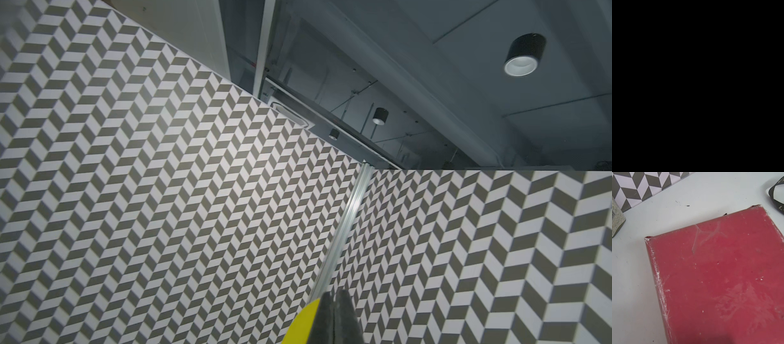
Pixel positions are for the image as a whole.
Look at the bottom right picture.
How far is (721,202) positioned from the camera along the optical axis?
0.28 m

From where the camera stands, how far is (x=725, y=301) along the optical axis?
11.1 centimetres

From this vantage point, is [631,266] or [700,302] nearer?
[700,302]

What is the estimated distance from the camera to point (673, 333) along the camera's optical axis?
9.8 centimetres

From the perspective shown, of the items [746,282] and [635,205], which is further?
[635,205]

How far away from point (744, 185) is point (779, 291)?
24.9 centimetres

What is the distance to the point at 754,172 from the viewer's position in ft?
1.05

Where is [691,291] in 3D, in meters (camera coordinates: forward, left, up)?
(0.116, 0.005, -0.027)

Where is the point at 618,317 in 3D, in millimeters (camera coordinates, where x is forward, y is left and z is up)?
(172, 108, -76)

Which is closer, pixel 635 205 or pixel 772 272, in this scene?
pixel 772 272

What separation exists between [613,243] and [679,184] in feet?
0.59

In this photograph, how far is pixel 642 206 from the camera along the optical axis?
0.897 ft

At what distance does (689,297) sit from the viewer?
0.11m

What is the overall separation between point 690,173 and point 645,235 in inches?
7.34

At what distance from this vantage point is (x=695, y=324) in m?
0.10

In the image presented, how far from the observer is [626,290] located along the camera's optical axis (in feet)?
0.62

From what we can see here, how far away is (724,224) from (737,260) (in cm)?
4.4

